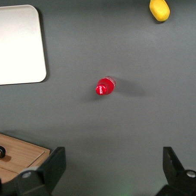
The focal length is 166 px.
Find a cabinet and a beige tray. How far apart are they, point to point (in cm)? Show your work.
Cabinet: pixel (17, 155), depth ≈ 56.0 cm
Beige tray: pixel (9, 45), depth ≈ 60.1 cm
Difference across the image ≈ 39.1 cm
Depth difference = 60.1 - 56.0 = 4.1 cm
Distance = sqrt(difference across the image^2 + depth difference^2) = sqrt(39.1^2 + 4.1^2) = 39.3 cm
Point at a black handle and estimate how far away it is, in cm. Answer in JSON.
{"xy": [2, 150], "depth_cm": 51.9}
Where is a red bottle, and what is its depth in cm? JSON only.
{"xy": [105, 86], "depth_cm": 43.3}
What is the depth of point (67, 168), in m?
0.670
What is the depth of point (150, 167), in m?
0.660
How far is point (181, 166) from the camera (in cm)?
10.8
